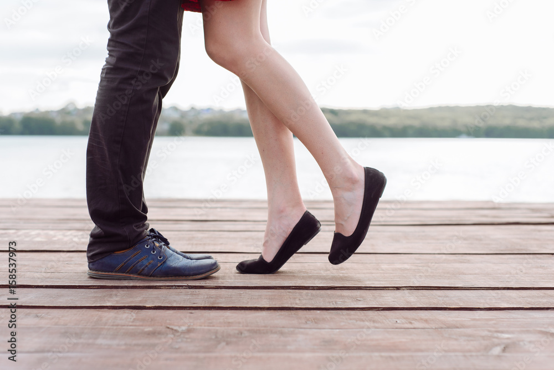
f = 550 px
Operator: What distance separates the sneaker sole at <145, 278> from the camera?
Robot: 119.3 centimetres.
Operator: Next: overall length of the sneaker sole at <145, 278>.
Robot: 29.1 centimetres.
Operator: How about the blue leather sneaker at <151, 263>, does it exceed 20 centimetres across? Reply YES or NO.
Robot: NO.
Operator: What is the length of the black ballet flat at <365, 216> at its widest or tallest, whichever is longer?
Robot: 22.1 centimetres.
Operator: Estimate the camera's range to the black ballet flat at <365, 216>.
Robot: 119.8 centimetres.
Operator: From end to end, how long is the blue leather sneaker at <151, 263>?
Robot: 28.2 centimetres.
